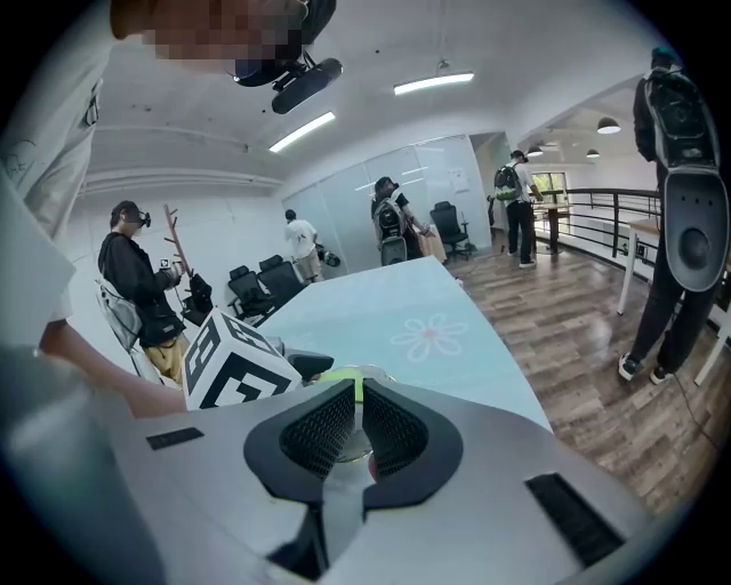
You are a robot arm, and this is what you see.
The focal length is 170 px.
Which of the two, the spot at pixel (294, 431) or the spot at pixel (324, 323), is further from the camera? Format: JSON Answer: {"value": "spot at pixel (324, 323)"}
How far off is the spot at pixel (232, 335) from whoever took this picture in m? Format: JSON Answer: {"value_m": 0.10}
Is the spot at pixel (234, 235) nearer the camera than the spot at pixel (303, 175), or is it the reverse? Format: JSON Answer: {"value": "spot at pixel (234, 235)"}
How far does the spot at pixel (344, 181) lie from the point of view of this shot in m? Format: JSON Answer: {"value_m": 3.22}
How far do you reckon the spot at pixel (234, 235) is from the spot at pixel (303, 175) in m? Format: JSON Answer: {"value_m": 1.98}
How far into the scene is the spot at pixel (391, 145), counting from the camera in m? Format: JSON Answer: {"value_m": 2.77}
